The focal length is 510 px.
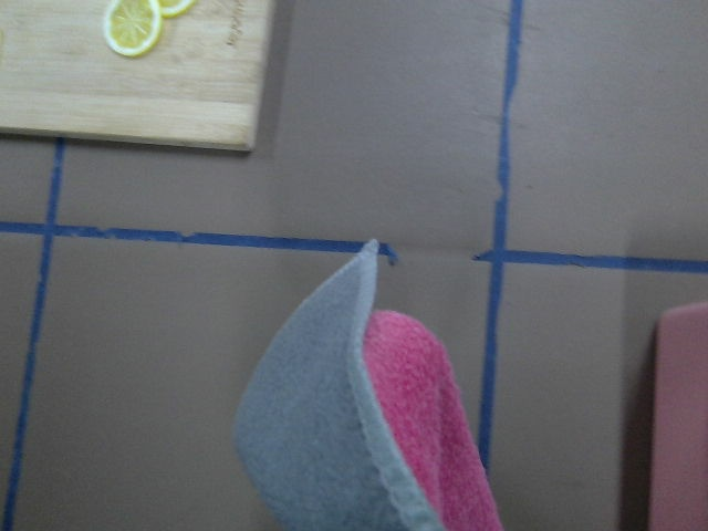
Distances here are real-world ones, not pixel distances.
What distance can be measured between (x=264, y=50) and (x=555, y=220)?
0.281m

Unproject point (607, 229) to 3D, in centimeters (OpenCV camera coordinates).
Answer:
(19.8, -2.7, 40.1)

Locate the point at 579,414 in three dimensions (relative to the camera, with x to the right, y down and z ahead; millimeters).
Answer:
(171, 115, 392)

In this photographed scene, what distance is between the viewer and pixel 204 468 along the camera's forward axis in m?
0.426

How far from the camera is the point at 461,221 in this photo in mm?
416

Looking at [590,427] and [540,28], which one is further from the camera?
[540,28]

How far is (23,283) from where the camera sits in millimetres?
461

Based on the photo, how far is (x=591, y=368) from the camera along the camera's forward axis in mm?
393

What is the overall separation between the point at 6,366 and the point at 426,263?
384 millimetres

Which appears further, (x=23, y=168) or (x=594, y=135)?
(x=23, y=168)

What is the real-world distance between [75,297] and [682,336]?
484 mm

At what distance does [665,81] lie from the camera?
406 mm

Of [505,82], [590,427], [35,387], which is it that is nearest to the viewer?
[590,427]

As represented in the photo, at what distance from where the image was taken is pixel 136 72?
1.470 ft

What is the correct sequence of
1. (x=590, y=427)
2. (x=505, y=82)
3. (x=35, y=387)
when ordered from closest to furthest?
(x=590, y=427) < (x=505, y=82) < (x=35, y=387)

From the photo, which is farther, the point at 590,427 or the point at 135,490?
the point at 135,490

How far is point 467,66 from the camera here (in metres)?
0.427

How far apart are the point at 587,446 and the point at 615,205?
188 millimetres

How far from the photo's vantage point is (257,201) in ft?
1.441

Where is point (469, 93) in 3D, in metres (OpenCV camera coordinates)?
(0.095, -0.141, 0.424)

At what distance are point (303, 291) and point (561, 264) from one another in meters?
0.208

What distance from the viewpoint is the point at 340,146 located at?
0.434 metres

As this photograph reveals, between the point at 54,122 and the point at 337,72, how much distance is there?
10.10 inches
